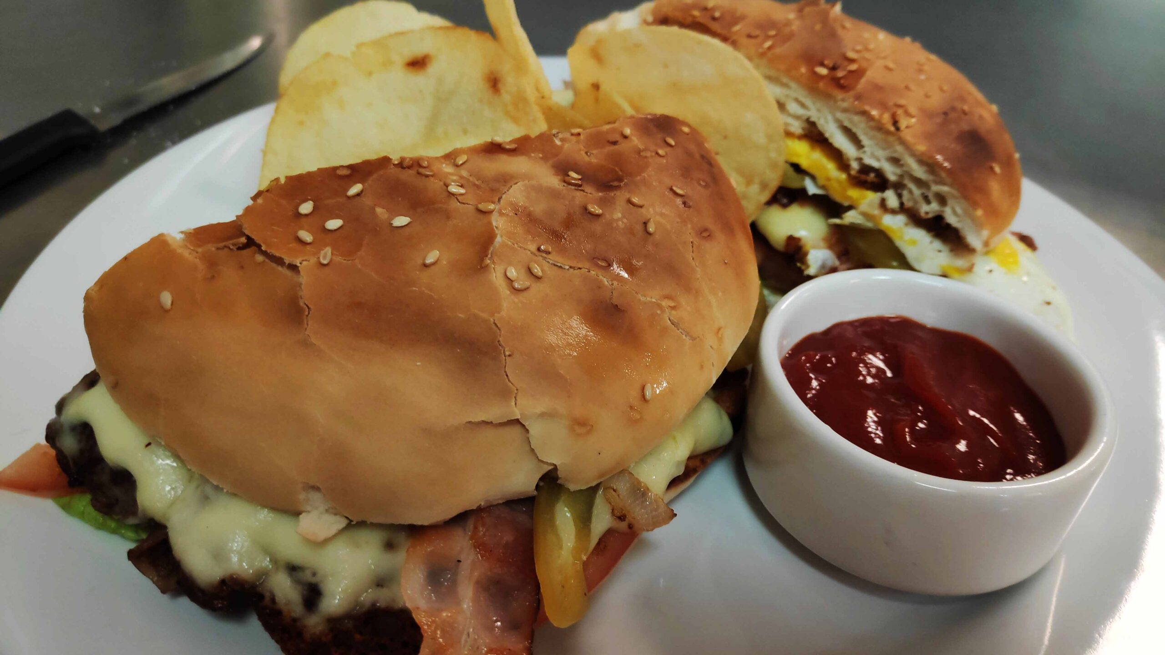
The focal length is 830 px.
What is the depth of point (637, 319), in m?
0.144
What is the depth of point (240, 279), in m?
0.134
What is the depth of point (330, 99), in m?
0.189
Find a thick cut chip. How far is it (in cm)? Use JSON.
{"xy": [400, 102], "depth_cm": 19.2}
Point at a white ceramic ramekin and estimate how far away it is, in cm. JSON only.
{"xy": [909, 500], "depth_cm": 14.7}
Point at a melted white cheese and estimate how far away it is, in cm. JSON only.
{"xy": [246, 526], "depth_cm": 13.6}
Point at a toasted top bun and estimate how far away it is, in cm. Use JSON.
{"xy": [435, 320], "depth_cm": 13.1}
